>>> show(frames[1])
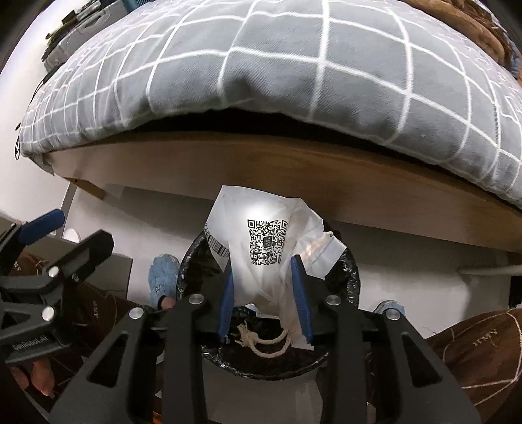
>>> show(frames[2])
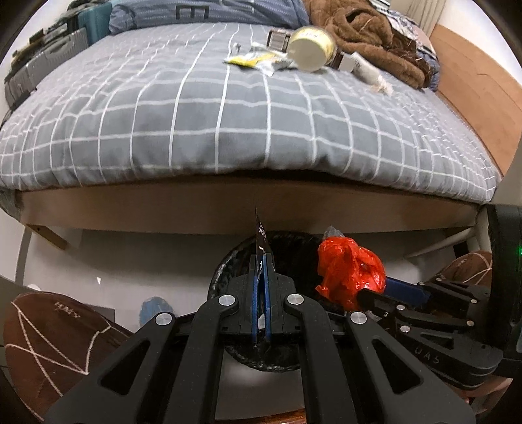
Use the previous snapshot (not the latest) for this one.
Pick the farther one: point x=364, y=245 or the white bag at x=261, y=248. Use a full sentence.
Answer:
As for point x=364, y=245 and the white bag at x=261, y=248, the farther away is point x=364, y=245.
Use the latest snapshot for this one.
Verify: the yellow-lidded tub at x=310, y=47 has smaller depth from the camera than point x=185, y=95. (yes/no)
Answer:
no
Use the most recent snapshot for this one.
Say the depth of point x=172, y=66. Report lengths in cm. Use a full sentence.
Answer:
The distance between the camera and point x=172, y=66 comes out to 20.2 cm.
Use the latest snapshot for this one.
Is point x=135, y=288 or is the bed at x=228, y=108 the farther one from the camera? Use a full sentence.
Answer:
Checking point x=135, y=288 against the bed at x=228, y=108, the farther from the camera turns out to be point x=135, y=288.
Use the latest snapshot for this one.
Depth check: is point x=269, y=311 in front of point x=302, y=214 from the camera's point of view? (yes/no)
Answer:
yes
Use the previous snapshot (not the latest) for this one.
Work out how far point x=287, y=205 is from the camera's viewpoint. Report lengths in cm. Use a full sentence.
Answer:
As far as I can tell, point x=287, y=205 is 13.2 cm from the camera.
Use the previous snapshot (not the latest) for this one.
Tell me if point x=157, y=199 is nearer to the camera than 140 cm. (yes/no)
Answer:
yes
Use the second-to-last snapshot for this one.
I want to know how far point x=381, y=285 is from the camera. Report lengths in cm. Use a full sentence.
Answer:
Relative to the camera, point x=381, y=285 sits at a depth of 47.6 cm.
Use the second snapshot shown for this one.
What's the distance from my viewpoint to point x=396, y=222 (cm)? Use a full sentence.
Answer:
The distance from the camera to point x=396, y=222 is 40.2 cm.
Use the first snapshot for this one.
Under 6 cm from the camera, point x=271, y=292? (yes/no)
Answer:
no
